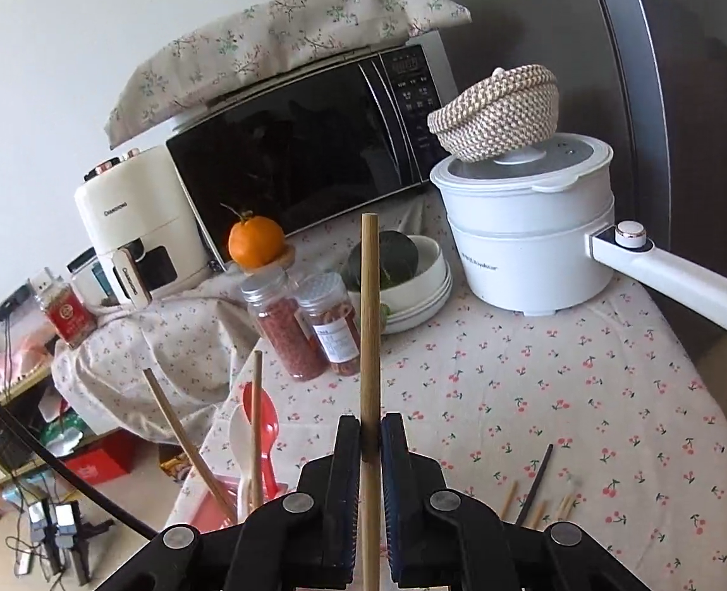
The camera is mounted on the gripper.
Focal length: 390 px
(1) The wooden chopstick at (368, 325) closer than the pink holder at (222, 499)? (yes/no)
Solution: yes
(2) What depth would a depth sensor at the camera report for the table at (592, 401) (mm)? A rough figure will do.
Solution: 322 millimeters
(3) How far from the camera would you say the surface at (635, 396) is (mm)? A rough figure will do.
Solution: 303 millimeters
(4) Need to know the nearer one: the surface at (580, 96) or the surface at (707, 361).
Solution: the surface at (580, 96)
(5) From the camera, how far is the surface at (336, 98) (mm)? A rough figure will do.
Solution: 566 millimeters
